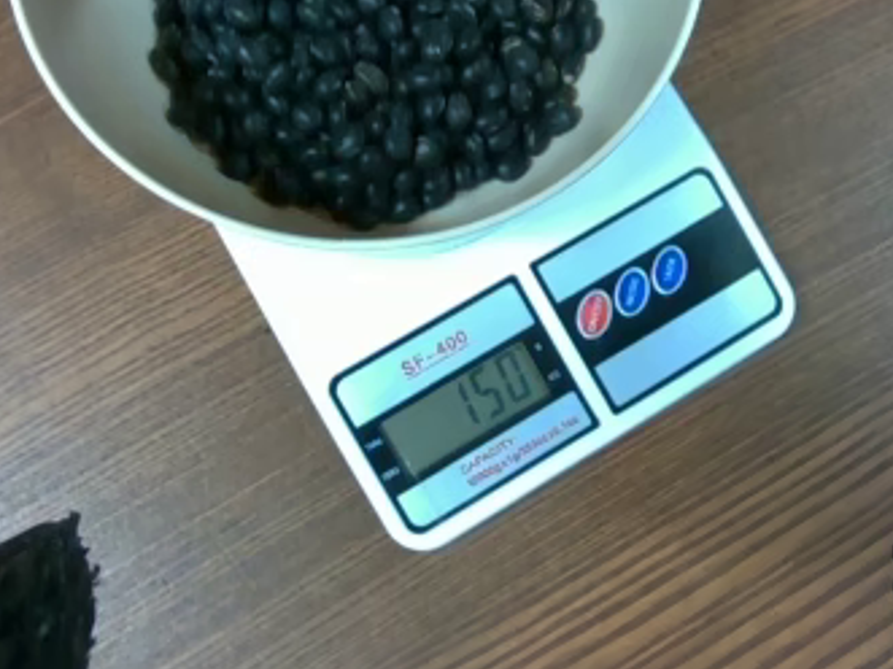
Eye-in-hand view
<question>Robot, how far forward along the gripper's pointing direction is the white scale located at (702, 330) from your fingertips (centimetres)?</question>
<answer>17.7 centimetres.</answer>
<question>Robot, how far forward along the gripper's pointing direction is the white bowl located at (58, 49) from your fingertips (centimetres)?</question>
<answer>13.4 centimetres.</answer>
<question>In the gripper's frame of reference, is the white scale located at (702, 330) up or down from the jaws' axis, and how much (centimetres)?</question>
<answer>Down by 7.2 centimetres.</answer>
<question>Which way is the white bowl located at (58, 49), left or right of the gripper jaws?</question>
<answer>Left.</answer>
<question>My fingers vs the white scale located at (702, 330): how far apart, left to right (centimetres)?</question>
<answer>Right by 6.0 centimetres.</answer>
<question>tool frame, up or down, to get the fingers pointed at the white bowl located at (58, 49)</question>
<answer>Up.</answer>
